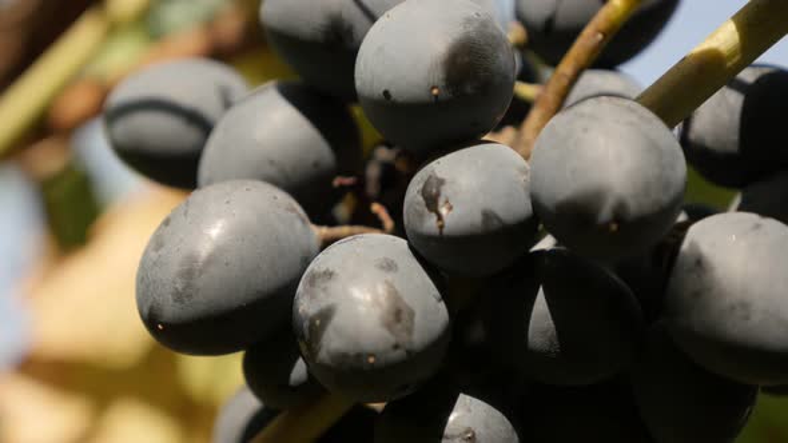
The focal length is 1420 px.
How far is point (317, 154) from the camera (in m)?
0.161
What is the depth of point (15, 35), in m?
0.203
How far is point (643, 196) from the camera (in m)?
0.129
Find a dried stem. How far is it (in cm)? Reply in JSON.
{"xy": [355, 230], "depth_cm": 15.3}
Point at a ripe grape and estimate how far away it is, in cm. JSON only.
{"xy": [223, 267], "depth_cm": 14.3}
